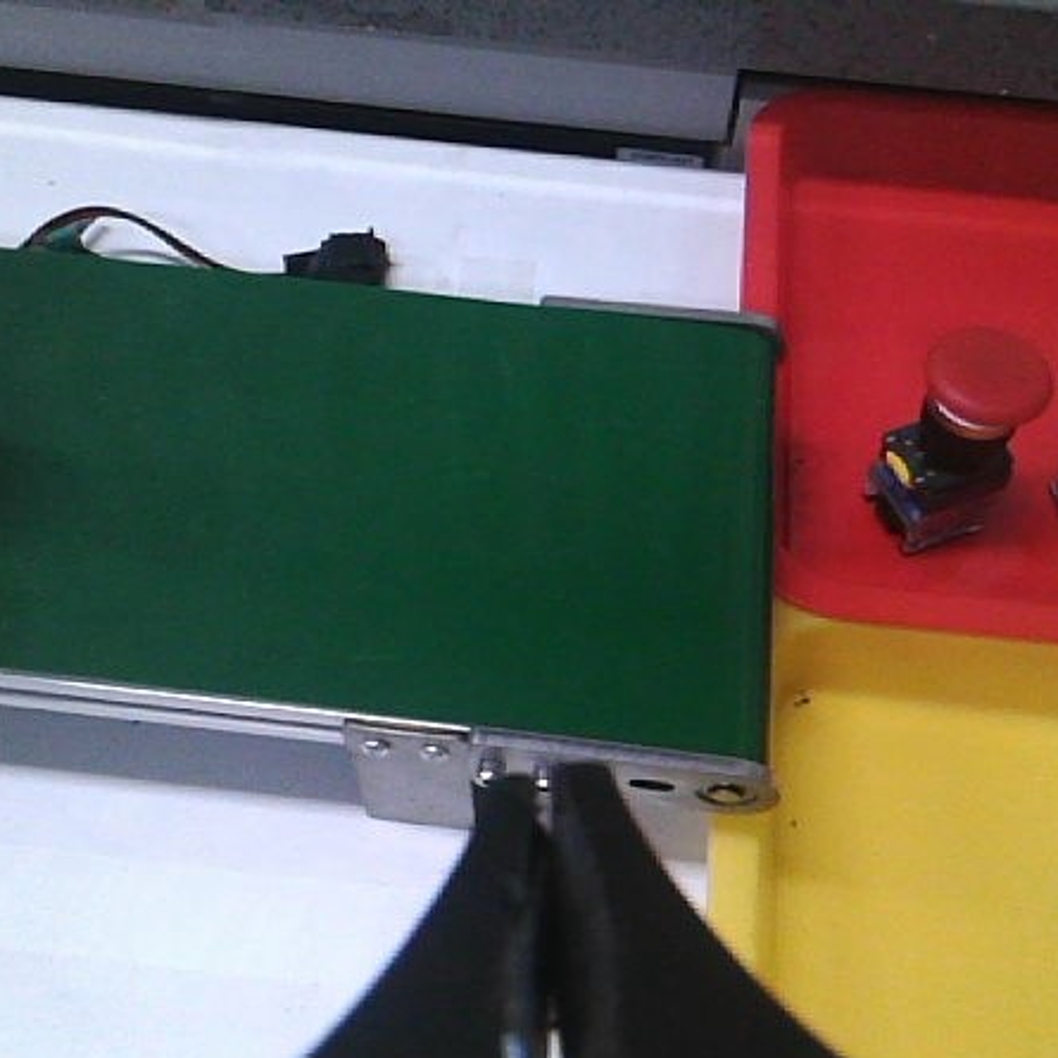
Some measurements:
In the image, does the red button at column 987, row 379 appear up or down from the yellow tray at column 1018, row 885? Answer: Up.
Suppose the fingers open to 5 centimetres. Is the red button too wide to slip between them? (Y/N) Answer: N.
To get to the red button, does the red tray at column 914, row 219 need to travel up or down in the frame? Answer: Down.
